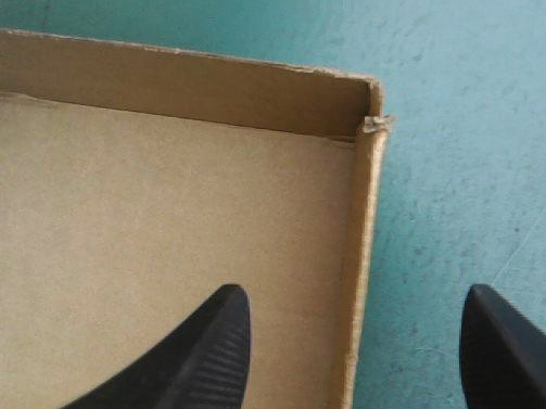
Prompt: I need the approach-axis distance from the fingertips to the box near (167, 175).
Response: approx. 6.2 in

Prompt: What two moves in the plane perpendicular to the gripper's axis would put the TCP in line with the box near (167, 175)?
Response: left: 3.7 in and down: 0.9 in

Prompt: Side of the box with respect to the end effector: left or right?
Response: left

